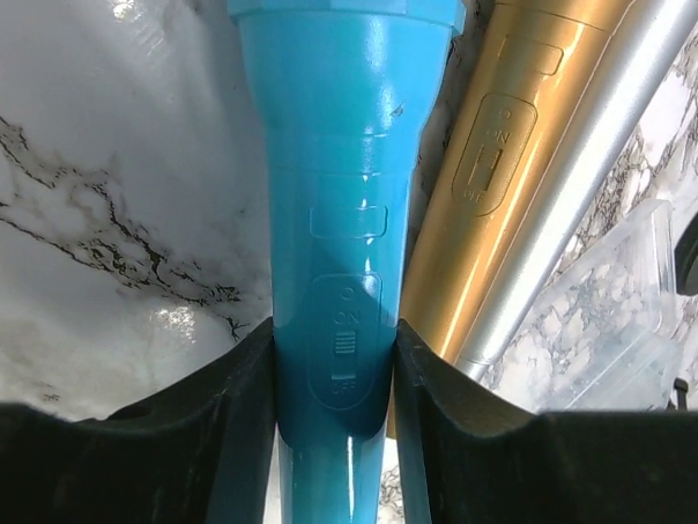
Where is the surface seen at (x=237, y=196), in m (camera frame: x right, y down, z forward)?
(-0.032, -0.019, 0.133)

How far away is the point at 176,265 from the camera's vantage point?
13.3 cm

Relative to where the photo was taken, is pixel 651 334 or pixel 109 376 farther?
pixel 651 334

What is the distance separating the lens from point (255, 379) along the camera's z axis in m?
0.101

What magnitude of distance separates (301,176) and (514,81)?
0.251ft

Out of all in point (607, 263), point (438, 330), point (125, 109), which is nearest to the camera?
point (125, 109)

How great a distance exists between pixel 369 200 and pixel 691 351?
2.064ft

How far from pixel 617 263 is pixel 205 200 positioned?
0.280 m

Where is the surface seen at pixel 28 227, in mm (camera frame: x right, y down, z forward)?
(-77, -8, 108)

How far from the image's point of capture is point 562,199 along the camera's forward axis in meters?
0.168

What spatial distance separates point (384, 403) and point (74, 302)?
0.292ft

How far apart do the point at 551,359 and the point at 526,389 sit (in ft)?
0.092

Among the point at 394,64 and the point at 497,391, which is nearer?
the point at 394,64

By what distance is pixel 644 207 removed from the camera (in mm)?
281

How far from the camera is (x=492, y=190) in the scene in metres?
0.146

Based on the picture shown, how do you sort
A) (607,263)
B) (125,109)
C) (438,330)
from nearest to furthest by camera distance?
(125,109)
(438,330)
(607,263)

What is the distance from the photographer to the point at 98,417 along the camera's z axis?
0.144 meters

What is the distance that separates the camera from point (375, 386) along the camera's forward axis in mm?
120

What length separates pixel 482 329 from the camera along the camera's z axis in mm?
191

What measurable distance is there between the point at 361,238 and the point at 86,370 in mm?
94

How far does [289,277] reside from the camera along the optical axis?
0.355ft

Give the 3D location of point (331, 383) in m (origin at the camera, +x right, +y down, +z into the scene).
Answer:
(-0.005, 0.031, 0.115)

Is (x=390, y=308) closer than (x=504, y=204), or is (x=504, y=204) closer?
(x=390, y=308)
